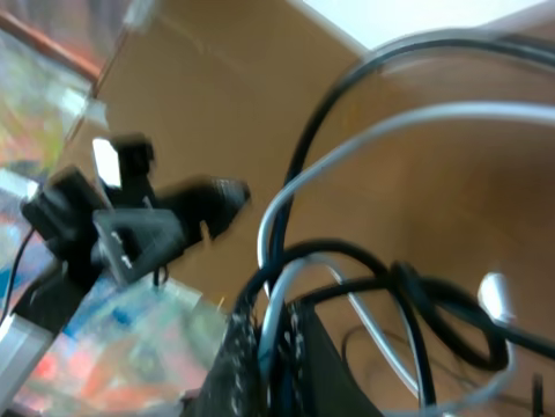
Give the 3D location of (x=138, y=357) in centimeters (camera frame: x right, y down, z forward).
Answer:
(-41.2, 43.8, 108.8)

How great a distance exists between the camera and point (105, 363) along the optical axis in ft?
3.51

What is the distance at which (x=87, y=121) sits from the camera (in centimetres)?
89.9

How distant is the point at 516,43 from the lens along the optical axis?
0.57 metres

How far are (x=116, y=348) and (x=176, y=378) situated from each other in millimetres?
205

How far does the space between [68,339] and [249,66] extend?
2.958 ft

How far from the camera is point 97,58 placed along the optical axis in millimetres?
883

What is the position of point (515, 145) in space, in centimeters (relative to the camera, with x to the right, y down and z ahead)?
(29.3, -7.8, 47.2)

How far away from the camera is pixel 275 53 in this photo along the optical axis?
3.159ft

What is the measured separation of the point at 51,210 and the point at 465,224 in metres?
0.47

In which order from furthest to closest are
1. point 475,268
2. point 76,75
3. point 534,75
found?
1. point 76,75
2. point 534,75
3. point 475,268

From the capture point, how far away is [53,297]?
0.38 meters

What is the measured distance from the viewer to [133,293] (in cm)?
104.4

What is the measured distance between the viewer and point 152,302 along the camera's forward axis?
1062mm

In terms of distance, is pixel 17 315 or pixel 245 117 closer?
pixel 17 315

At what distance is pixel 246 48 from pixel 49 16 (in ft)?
1.53

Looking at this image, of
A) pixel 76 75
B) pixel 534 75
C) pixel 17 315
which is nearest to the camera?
pixel 17 315

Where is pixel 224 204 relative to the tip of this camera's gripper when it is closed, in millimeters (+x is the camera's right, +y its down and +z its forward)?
(-47, -38, 267)

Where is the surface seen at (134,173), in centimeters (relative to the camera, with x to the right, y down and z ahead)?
(-13.7, -3.4, 35.3)

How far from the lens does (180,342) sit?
43.64 inches

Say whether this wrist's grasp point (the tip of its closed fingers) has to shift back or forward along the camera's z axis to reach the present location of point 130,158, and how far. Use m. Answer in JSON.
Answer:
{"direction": "forward", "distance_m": 0.253}

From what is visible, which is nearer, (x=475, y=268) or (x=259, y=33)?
(x=475, y=268)

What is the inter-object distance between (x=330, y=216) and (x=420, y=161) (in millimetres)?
255

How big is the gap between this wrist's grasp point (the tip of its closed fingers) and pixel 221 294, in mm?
1021

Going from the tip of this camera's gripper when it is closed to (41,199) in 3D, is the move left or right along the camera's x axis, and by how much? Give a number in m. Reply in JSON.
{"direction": "left", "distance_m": 0.231}

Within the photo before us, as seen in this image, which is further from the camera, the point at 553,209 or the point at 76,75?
the point at 76,75

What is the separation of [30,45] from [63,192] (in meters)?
0.71
